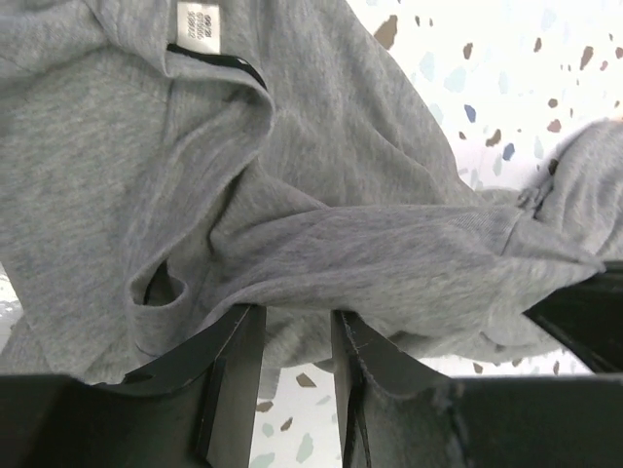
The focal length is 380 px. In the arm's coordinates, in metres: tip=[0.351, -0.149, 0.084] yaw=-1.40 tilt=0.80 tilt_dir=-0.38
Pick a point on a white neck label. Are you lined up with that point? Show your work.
White neck label: at (198, 19)
Going straight down, the gripper lands at: (239, 260)
Offset right in the image ≈ -0.022 m
Offset up in the image ≈ 0.114 m
Image right, in the arm's axes = (cos(yaw), sin(yaw)) = (cos(-1.40), sin(-1.40)) = (0.170, -0.985)
Image up, in the arm's axes = (-sin(yaw), cos(yaw)) = (0.985, 0.170)
Move = offset right × image right + offset up × image up = -0.022 × (0.170, -0.985) + 0.114 × (0.985, 0.170) = (0.109, 0.041) m
Target = tip + move = (0.351, -0.149) + (0.109, 0.041) = (0.460, -0.108) m
Length of the move = √(0.109² + 0.041²) = 0.116 m
Lined up (within 0.02 m)? 0.116 ≥ 0.02, so no
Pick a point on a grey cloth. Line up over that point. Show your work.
Grey cloth: at (306, 197)
Going straight down, the gripper lands at: (239, 260)
Offset right in the image ≈ 0.022 m
Offset up in the image ≈ 0.037 m
Image right, in the arm's axes = (cos(yaw), sin(yaw)) = (cos(-1.40), sin(-1.40)) = (0.170, -0.985)
Image up, in the arm's axes = (-sin(yaw), cos(yaw)) = (0.985, 0.170)
Move = offset right × image right + offset up × image up = 0.022 × (0.170, -0.985) + 0.037 × (0.985, 0.170) = (0.040, -0.015) m
Target = tip + move = (0.351, -0.149) + (0.040, -0.015) = (0.391, -0.164) m
Length of the move = √(0.040² + (-0.015)²) = 0.043 m
Already lined up (within 0.02 m)? 0.043 ≥ 0.02, so no
